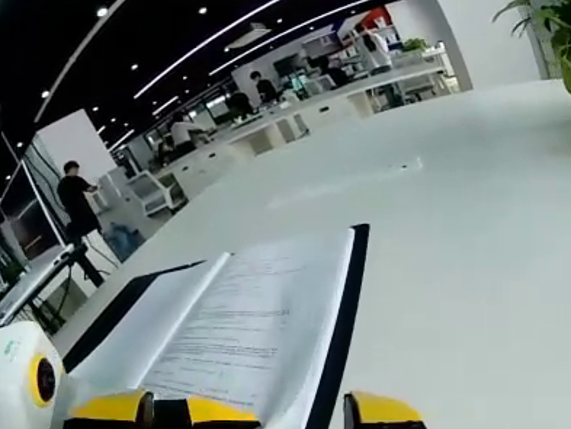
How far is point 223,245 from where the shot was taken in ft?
1.68

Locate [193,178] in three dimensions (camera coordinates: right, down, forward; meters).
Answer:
(-0.900, -0.380, 2.965)

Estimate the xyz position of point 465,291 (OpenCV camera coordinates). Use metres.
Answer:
(0.143, 0.053, 0.205)

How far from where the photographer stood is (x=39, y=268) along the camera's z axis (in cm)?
54.3

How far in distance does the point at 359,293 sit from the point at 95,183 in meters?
4.69

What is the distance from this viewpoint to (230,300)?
1.048 feet

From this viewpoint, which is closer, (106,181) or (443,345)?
(443,345)

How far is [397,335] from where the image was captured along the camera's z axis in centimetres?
20.1

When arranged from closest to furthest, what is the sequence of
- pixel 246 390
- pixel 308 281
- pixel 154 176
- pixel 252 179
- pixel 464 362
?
pixel 464 362 < pixel 246 390 < pixel 308 281 < pixel 252 179 < pixel 154 176

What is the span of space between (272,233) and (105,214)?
13.804 ft

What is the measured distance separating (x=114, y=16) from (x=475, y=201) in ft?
13.34

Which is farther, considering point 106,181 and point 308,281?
point 106,181

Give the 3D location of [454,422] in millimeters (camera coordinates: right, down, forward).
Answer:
(100, 107, 123)

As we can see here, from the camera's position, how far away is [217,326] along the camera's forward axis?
11.24 inches

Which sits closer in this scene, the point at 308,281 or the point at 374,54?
the point at 308,281

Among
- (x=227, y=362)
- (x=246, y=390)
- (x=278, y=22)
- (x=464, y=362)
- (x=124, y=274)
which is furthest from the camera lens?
(x=278, y=22)

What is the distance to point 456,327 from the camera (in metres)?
0.18

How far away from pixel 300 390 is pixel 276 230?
0.985ft

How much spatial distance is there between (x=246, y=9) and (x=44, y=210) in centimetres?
510.6

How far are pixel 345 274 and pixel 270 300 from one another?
7.7 cm

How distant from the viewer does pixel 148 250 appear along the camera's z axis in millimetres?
715

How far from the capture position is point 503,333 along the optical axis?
0.16 metres

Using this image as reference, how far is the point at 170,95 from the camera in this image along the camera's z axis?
5459mm
